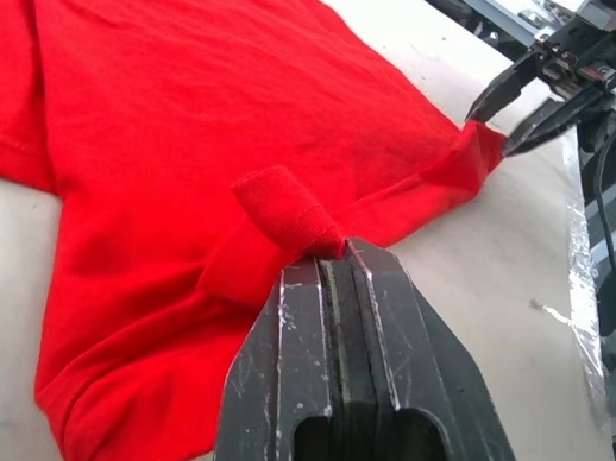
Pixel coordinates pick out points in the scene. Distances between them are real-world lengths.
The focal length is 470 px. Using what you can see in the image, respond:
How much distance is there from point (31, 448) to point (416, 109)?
0.365 meters

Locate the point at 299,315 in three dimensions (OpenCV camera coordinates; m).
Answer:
(-0.001, 0.012, 0.068)

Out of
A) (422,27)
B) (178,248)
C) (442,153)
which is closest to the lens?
(178,248)

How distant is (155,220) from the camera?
0.196m

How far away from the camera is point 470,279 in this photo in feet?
0.900

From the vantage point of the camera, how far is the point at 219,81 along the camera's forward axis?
0.986 feet

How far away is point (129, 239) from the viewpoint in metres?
0.184

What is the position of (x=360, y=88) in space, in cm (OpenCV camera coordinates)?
(4.3, -11.8, 39.3)

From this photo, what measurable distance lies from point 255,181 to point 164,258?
111mm

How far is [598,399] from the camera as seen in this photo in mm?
249

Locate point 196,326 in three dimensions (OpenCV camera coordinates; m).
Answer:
(-0.038, 0.032, 0.157)

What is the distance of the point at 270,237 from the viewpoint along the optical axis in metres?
0.087

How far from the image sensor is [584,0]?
286 mm

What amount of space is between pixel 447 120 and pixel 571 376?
0.244 metres

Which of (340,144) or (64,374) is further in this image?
(340,144)

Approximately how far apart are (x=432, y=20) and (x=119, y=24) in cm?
50.3

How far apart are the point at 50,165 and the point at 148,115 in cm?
6.0

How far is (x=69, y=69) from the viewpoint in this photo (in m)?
0.239

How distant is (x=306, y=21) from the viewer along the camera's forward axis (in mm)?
438

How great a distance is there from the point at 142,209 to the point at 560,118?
293 millimetres

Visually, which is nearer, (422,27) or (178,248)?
(178,248)

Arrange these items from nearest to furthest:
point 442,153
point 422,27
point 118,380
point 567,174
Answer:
point 118,380 < point 442,153 < point 567,174 < point 422,27

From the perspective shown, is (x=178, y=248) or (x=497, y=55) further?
(x=497, y=55)
